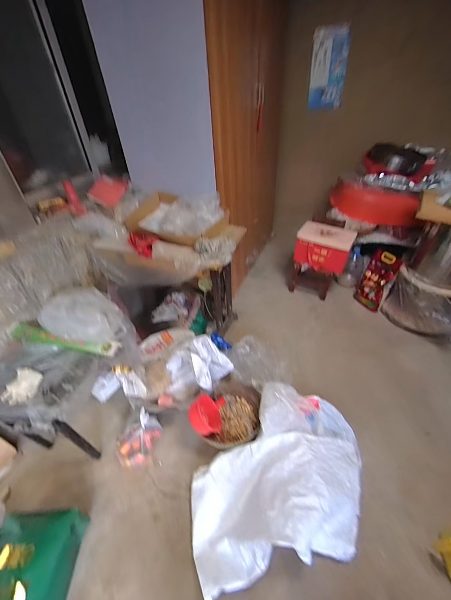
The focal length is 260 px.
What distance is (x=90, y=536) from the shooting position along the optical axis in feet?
3.443

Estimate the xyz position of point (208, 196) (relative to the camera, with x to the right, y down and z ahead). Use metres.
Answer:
(-0.097, -0.596, 1.514)

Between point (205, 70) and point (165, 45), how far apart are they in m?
0.228

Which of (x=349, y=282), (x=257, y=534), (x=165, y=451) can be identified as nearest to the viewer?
(x=257, y=534)

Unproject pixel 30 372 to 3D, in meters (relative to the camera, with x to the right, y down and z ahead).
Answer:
(-0.786, 0.294, 1.059)

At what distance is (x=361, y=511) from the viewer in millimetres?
1062

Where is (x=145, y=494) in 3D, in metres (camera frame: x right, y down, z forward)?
(-0.358, 0.869, 1.169)

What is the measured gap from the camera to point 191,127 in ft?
4.518

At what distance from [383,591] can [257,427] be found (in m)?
0.681

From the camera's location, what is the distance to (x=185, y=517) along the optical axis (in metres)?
1.098

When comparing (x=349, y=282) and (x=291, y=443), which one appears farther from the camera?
(x=349, y=282)

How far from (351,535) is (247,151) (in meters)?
2.089

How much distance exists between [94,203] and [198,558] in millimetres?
1697

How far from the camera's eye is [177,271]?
1303 millimetres

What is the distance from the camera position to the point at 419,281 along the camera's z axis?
167.9 centimetres

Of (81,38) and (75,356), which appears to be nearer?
(75,356)

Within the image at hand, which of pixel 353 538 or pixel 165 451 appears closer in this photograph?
pixel 353 538

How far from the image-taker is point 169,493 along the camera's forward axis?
1.166 metres

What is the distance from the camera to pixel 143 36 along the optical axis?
3.962 feet

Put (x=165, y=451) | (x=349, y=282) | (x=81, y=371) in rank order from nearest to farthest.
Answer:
1. (x=81, y=371)
2. (x=165, y=451)
3. (x=349, y=282)

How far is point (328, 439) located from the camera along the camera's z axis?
1.206 metres

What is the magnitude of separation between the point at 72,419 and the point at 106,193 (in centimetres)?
132.8

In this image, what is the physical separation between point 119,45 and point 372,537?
2404 millimetres
